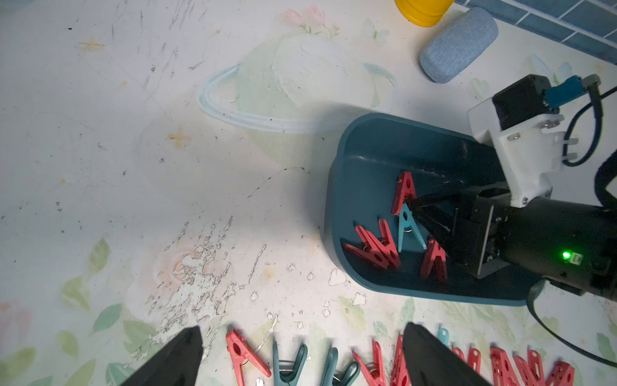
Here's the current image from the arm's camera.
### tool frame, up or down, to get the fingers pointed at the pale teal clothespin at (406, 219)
Down.

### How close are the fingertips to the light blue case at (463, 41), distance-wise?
422 millimeters.

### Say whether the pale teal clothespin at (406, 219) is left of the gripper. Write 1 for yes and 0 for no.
0

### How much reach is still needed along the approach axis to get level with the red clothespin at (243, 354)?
64 millimeters.

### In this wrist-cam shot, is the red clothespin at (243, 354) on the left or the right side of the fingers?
Left.

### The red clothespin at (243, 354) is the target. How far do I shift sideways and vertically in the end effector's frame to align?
57 millimeters left, then 127 millimeters down.

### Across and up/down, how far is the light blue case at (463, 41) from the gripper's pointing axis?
235 millimeters right, then 146 millimeters up.

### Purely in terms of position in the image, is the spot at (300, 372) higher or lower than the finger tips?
Lower.

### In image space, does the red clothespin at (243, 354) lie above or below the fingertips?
Below.

